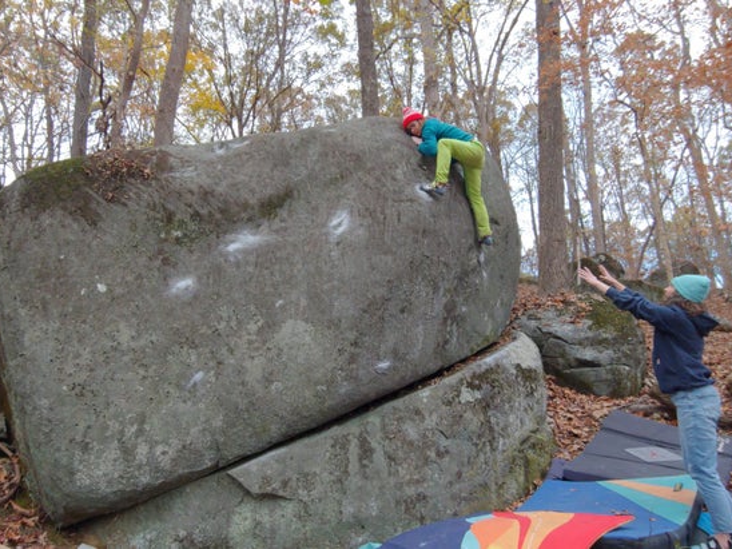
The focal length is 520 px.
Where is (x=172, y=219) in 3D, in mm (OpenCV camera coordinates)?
(-1657, -470, 4355)

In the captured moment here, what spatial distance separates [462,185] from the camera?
19.3 ft

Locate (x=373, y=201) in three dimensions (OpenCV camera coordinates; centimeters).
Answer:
(7, -73, 514)

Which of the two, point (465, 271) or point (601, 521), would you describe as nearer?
point (601, 521)

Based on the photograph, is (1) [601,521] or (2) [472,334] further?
(2) [472,334]

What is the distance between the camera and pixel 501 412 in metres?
5.33

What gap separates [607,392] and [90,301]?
6.59 metres

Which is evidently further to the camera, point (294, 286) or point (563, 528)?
point (294, 286)

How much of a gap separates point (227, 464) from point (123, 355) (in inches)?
47.9

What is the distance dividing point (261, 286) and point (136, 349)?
1.13 m

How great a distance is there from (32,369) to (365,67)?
8.09 m

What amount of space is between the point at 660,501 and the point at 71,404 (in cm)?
462

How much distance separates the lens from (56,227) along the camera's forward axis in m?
3.94

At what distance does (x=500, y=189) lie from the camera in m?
6.52

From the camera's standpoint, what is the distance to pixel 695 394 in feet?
12.9

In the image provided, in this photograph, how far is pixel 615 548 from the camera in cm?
373

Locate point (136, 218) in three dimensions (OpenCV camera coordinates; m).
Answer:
(-1.91, -0.47, 4.23)

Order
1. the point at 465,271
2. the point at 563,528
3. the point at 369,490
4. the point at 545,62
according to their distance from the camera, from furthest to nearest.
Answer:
the point at 545,62
the point at 465,271
the point at 369,490
the point at 563,528

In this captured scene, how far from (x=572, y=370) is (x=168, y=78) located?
835cm

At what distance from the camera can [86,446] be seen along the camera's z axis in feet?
12.1

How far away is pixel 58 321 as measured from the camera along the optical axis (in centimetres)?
379

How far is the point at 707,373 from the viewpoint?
13.2ft

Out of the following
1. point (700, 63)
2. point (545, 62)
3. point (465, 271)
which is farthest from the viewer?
point (700, 63)
